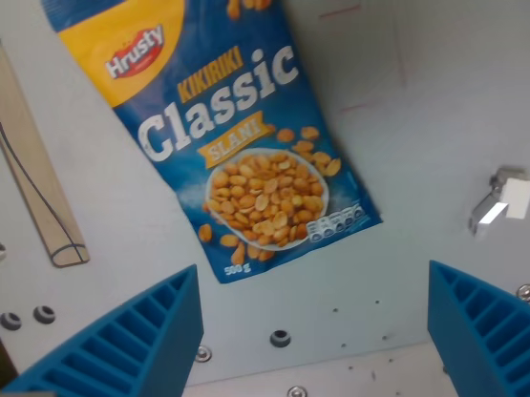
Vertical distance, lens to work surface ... 42.0 cm
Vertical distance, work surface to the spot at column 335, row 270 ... 0.0 cm
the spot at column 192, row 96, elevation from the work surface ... 3.4 cm
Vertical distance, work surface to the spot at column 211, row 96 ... 3.6 cm
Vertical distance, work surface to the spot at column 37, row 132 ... 0.0 cm
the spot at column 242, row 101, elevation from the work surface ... 3.8 cm
